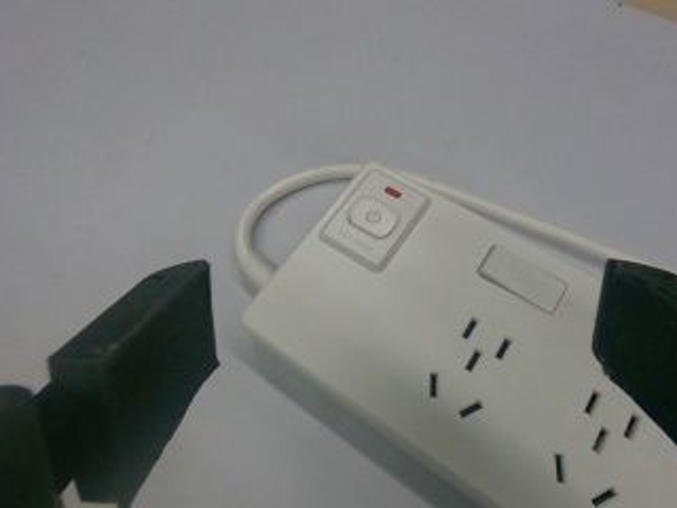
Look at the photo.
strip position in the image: [462, 358]
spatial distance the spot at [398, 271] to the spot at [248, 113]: 131 millimetres
